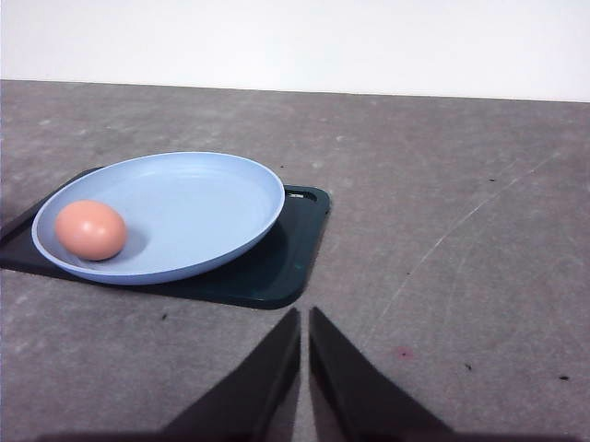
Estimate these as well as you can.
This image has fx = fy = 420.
(1) Point to an egg.
Solution: (90, 229)
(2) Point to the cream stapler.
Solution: There isn't a cream stapler in this view.
